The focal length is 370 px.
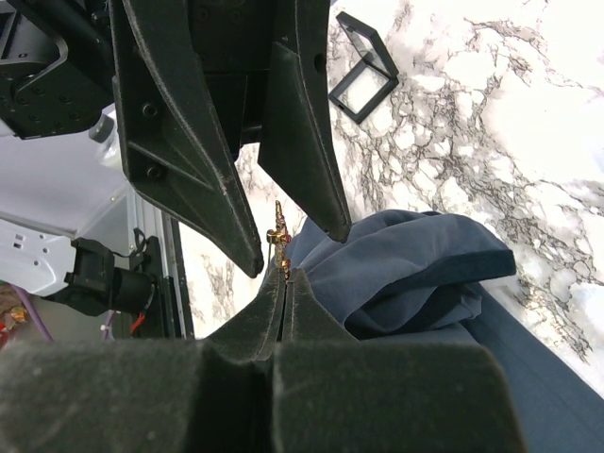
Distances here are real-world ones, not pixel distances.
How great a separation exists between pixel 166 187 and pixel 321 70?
90 mm

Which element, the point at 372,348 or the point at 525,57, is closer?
the point at 372,348

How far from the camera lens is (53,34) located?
19.8 centimetres

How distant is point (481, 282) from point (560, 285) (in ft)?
0.184

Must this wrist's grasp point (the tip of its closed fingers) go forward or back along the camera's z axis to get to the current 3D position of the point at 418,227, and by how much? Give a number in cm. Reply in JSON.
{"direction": "forward", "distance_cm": 11.8}

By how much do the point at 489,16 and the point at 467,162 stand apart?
175 mm

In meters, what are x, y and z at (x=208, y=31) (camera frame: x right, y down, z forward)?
(-0.040, -0.082, 0.154)

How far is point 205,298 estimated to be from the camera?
0.508m

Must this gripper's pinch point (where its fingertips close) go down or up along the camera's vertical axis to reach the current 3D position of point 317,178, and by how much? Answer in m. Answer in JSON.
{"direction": "up", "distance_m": 0.042}

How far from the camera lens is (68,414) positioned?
3.1 cm

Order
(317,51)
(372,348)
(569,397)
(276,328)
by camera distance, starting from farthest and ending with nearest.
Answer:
(569,397), (317,51), (276,328), (372,348)

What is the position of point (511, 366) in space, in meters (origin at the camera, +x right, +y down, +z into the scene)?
(0.158, 0.105, 0.280)

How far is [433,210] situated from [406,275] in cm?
14.8

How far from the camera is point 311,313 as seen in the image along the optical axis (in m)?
0.096

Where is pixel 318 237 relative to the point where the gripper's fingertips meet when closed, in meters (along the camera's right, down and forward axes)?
(0.021, -0.010, 0.247)

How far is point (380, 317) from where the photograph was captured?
24.9 cm

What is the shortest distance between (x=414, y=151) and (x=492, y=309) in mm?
179

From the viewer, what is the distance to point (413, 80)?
427mm

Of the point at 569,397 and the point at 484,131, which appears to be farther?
the point at 484,131

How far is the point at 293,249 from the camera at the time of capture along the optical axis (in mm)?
417

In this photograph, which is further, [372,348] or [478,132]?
[478,132]

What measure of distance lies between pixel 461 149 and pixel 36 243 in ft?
1.582

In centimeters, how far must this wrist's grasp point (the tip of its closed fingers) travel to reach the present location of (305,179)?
5.2

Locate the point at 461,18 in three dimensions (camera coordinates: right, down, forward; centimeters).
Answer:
(17.8, -24.0, 41.8)

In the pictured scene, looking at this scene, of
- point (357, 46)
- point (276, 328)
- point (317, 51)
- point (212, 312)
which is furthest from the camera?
point (212, 312)

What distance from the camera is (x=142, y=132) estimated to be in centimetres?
15.8

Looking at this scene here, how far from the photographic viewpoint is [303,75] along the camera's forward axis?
6.37 inches
